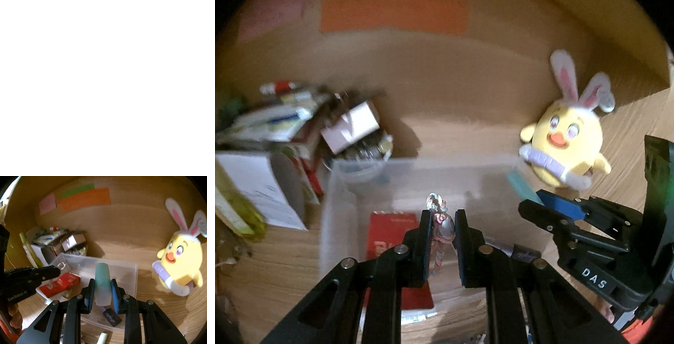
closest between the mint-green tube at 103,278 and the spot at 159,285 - the mint-green tube at 103,278
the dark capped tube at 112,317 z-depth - 6 inches
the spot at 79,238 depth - 11 inches
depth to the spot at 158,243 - 9 inches
